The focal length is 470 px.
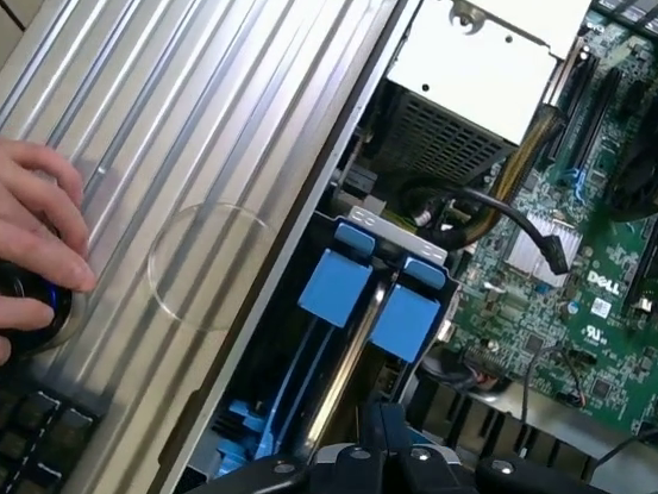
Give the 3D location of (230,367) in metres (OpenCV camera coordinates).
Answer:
(-0.036, 0.044, 0.174)

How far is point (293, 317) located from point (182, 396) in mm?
170

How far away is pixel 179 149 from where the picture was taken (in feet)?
1.18

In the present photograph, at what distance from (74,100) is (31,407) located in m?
0.22

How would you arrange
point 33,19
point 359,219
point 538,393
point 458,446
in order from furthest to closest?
point 33,19 > point 538,393 > point 458,446 > point 359,219

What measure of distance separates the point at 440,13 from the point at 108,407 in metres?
0.33

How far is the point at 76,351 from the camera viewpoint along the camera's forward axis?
1.121 feet

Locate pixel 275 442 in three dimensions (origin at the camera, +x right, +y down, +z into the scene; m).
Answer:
(-0.024, 0.087, 0.211)

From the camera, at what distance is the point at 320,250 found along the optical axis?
201mm

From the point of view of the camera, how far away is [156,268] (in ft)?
1.15

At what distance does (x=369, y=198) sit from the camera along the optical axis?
250 mm

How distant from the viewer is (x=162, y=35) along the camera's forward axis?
1.209 ft

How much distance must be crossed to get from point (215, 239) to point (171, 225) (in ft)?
0.11

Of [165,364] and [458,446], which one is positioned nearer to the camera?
[458,446]

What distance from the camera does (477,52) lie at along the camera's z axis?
0.20 m

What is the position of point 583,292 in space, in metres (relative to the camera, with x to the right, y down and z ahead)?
(0.190, 0.034, 0.340)

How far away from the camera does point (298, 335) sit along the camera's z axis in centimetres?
22.2

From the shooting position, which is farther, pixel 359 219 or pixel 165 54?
pixel 165 54

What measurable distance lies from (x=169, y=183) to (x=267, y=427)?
0.22 meters

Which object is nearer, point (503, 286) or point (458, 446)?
point (458, 446)

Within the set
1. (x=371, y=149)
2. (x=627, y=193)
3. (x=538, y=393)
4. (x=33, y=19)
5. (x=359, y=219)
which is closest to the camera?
(x=359, y=219)

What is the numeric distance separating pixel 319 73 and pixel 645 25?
25.9cm

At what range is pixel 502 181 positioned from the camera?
262mm
